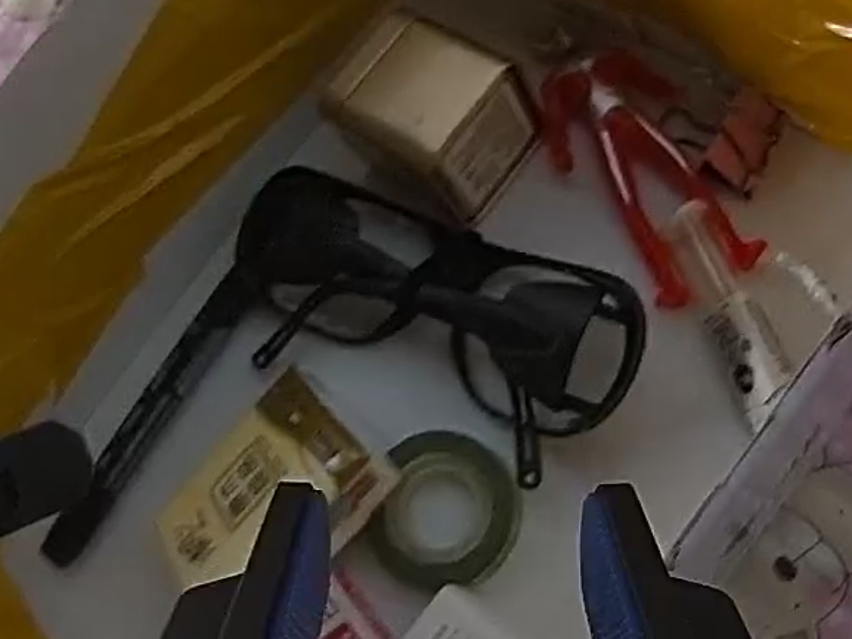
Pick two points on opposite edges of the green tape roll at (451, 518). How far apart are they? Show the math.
Physical size ≈ 4.9 cm
Edge pixels: (426, 588), (470, 435)
Size in the image = √((470 − 426)² + (588 − 435)²) = 159 px
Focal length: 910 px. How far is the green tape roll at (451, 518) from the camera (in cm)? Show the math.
Depth = focal length × physical size / size in the image = 910 × 4.9 / 159 = 28.0 cm
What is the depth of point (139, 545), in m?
0.306
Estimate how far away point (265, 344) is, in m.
0.311
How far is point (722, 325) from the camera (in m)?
0.265
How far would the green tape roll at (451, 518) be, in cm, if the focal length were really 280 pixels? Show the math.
Depth = focal length × physical size / size in the image = 280 × 4.9 / 159 = 8.6 cm
